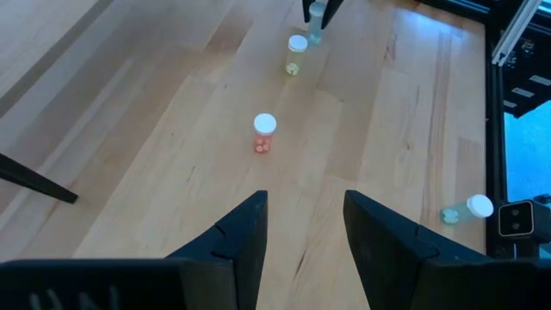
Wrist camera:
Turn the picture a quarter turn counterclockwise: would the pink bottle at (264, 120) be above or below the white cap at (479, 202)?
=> below
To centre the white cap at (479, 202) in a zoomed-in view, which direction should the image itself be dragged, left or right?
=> left
